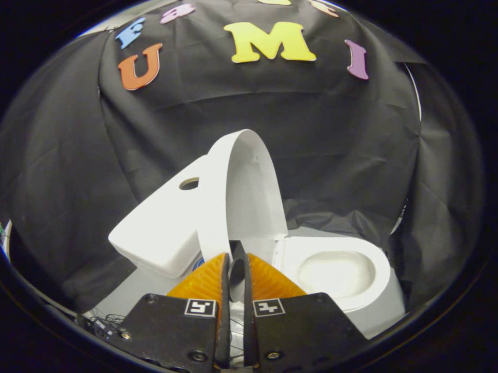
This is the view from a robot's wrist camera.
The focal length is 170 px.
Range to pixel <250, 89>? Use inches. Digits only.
27.4

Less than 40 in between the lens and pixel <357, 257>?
Yes.

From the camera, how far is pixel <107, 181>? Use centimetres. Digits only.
85.9

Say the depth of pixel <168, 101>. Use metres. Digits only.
0.730

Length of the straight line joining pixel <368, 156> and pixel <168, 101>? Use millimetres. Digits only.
1256

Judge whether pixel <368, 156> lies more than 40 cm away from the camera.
Yes.

